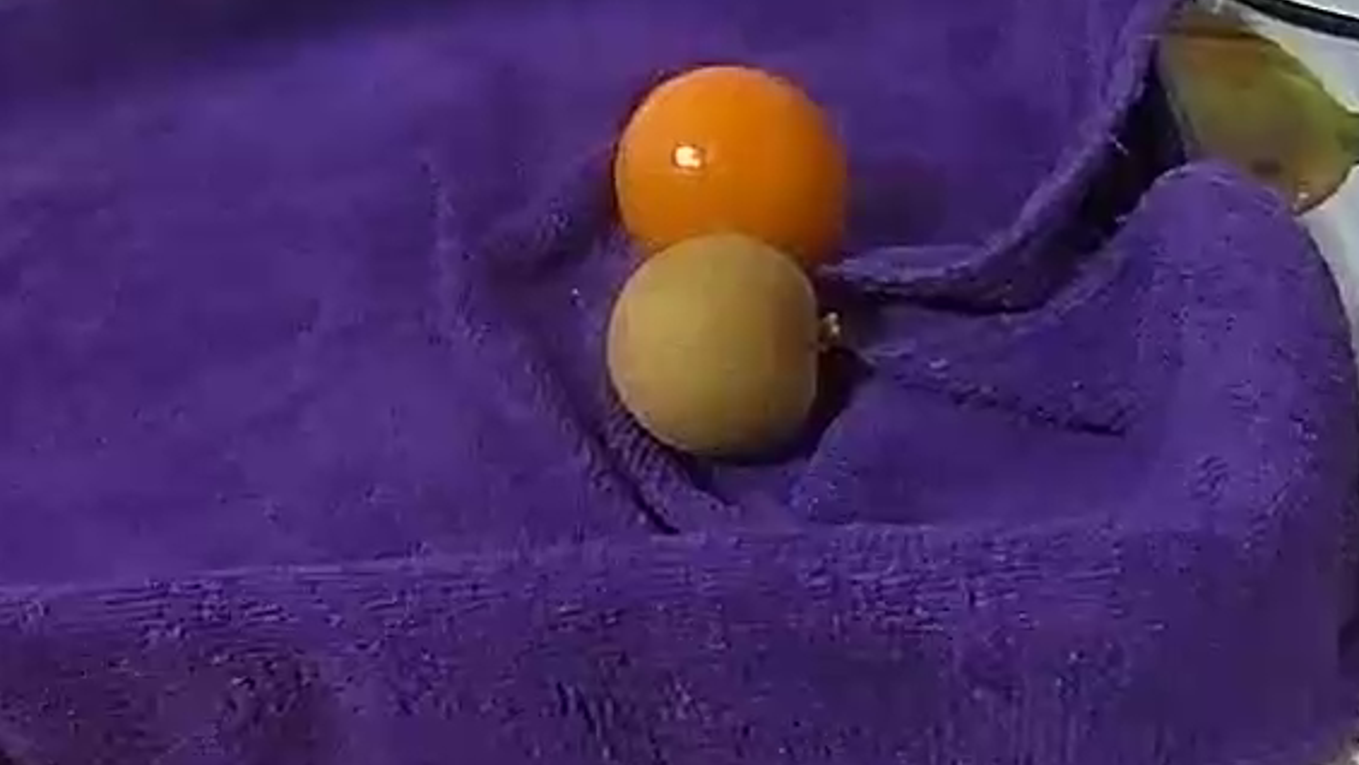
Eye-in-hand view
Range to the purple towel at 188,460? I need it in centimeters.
Depth: 22.1 centimeters.

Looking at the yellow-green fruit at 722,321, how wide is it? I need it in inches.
1.0 inches

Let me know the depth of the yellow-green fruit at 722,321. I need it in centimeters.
I'd estimate 17.5 centimeters.

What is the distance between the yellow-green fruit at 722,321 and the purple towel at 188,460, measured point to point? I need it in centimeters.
It's about 8.7 centimeters.

